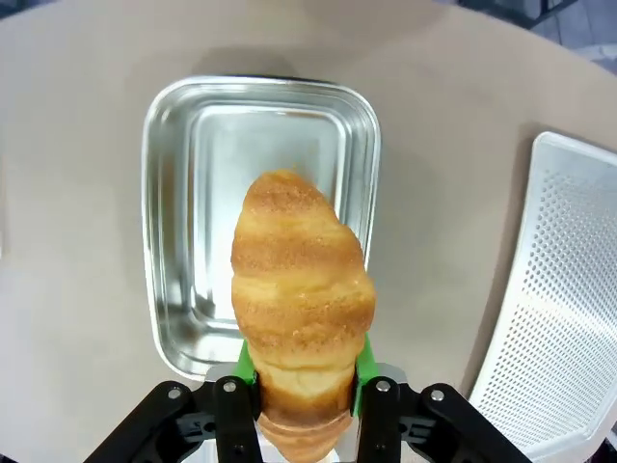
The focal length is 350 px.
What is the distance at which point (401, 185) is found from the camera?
0.236 meters

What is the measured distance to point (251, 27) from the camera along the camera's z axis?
198 millimetres

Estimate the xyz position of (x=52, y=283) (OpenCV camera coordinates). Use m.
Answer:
(-0.227, 0.040, 0.246)

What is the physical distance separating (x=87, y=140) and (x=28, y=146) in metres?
0.065

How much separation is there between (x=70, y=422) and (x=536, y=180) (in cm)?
54.2

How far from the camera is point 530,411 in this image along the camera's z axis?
1.053 ft

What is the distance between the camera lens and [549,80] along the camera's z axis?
0.212 m

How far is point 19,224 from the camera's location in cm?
22.9

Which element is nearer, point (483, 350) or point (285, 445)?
point (285, 445)

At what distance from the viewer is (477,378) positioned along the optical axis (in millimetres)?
291

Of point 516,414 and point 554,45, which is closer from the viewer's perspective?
point 554,45

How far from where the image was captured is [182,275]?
23.8 cm

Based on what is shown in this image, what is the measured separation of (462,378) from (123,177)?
1.112ft

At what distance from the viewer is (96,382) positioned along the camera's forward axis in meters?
0.281

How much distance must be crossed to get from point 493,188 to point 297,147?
5.90 inches

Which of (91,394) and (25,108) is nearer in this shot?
(25,108)

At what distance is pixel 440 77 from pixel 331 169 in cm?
10.2

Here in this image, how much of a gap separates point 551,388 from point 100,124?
0.518 m

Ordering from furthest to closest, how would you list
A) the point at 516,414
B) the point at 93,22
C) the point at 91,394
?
the point at 516,414 → the point at 91,394 → the point at 93,22

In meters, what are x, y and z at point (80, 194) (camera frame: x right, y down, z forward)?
(-0.175, -0.033, 0.225)

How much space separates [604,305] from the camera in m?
0.281

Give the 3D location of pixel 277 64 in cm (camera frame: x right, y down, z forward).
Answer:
(-2.1, -11.3, 20.7)

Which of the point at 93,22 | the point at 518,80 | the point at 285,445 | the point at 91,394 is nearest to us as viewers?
the point at 285,445
